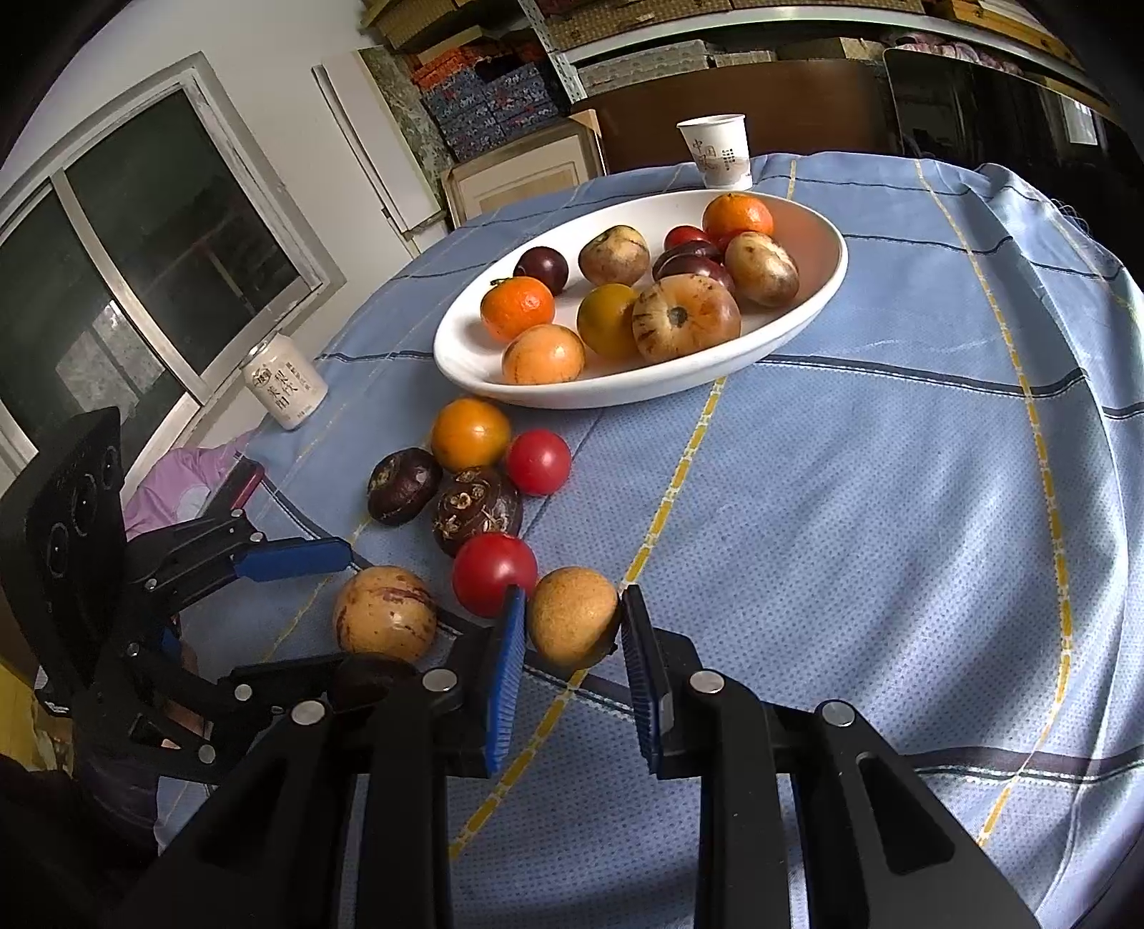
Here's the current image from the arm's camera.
Compute the depth of the orange fruit at pixel 518,304 in camera coordinates. I need it in cm.
24.2 cm.
Distance of the red fruit at pixel 538,459 from the lens in cm?
17.7 cm.
Hey, how wide's the red fruit at pixel 538,459 in cm?
2.7 cm.
Let me know the depth of the tan round fruit at pixel 383,611. I need it in cm.
14.7 cm.
